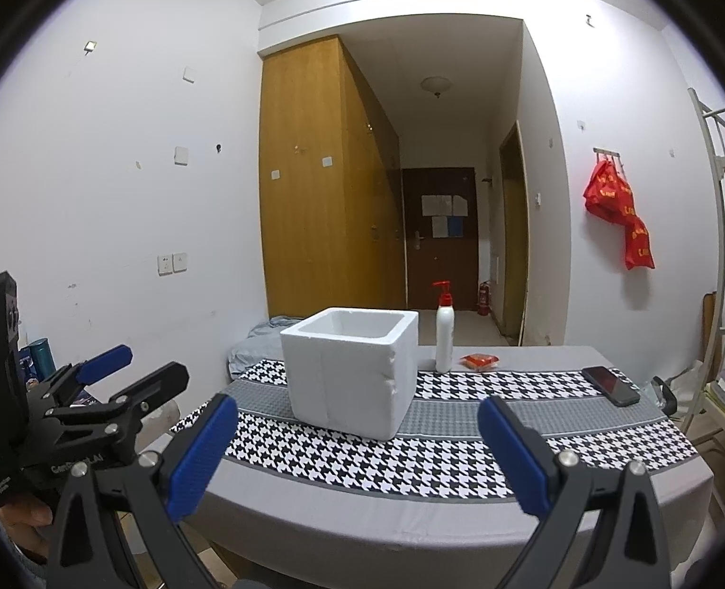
2 metres: is pixel [203, 126] farther than that from the camera? Yes or no? No
Distance between pixel [542, 189] and pixel [210, 261] please
[metres] ~2.08 metres
Distance from camera: which is greater, pixel [266, 395] or pixel [534, 226]? Pixel [534, 226]
